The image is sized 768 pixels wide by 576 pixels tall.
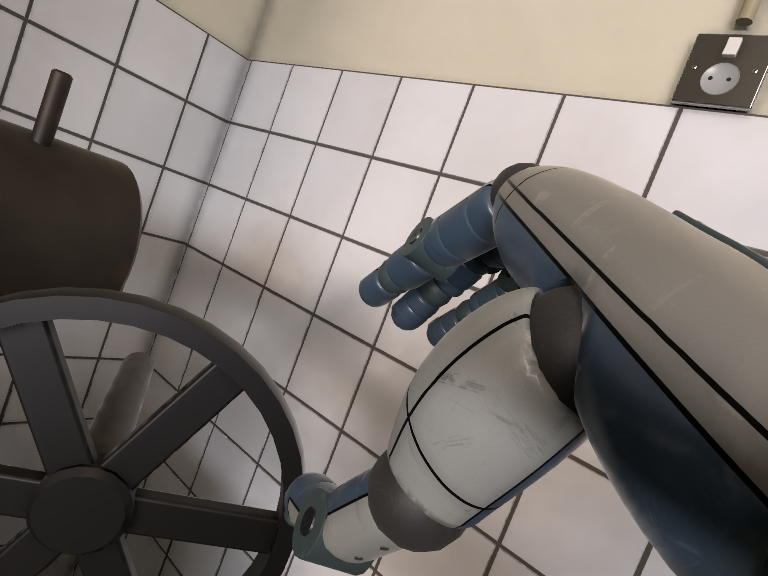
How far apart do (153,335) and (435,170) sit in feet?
2.64

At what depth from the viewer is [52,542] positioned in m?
0.22

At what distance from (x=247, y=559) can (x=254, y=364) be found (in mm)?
837

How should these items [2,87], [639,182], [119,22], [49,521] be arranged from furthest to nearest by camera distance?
[119,22]
[2,87]
[639,182]
[49,521]

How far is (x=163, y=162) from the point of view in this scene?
42.82 inches

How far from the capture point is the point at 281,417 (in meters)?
0.24

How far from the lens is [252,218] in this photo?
1055 mm

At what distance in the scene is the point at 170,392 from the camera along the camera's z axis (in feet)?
3.70

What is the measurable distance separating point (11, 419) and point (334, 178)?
826 millimetres

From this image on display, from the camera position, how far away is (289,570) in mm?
854

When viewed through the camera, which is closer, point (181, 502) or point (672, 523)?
point (672, 523)

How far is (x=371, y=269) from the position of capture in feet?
2.79

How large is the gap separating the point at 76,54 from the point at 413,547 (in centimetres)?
109.0

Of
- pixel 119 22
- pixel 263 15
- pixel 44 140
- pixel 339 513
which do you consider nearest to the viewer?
pixel 339 513

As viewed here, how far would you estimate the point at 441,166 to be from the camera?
0.80 m

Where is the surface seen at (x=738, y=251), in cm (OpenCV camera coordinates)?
(5.4, -0.6, 7.7)

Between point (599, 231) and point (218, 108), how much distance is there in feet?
3.93

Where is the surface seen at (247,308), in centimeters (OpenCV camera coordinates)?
(-27.7, 4.2, 102.0)

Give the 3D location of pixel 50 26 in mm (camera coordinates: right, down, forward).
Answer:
(-573, -450, 866)

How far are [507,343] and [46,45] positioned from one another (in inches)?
42.59

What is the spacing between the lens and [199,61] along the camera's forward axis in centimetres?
107.5

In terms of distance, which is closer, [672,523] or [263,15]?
[672,523]
